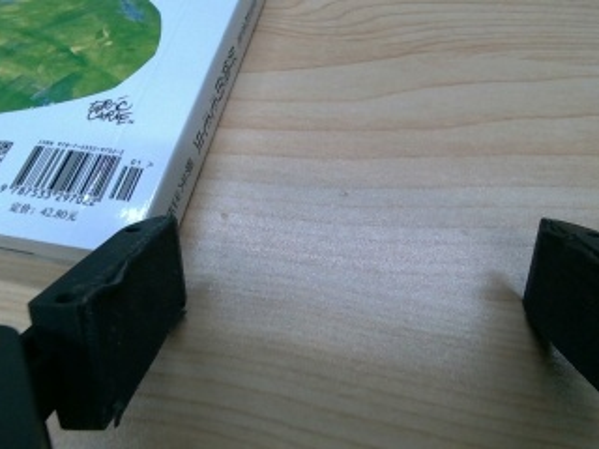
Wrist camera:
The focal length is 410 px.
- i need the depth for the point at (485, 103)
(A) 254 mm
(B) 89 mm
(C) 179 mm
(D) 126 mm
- (D) 126 mm
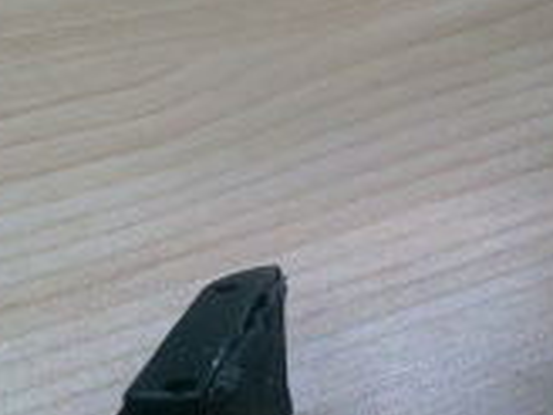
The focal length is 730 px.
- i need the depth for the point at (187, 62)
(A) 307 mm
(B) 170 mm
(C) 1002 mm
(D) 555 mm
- (B) 170 mm
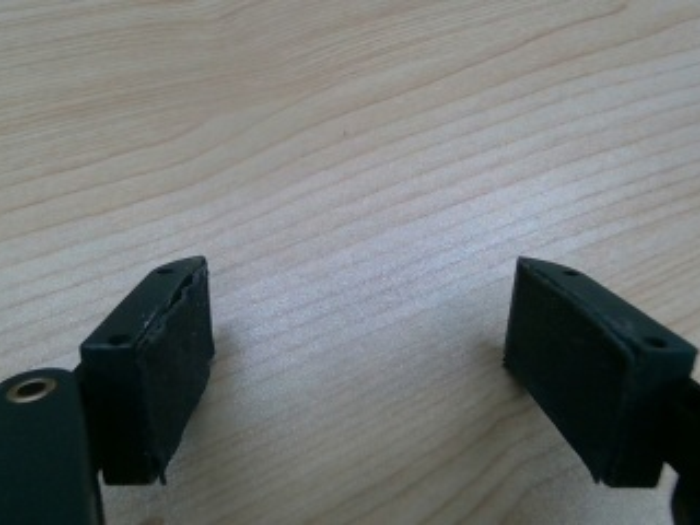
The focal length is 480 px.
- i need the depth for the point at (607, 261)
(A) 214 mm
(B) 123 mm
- (B) 123 mm
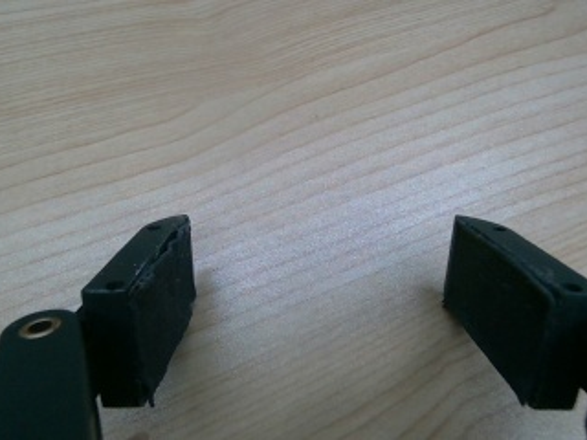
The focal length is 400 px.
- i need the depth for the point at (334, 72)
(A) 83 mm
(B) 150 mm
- (B) 150 mm
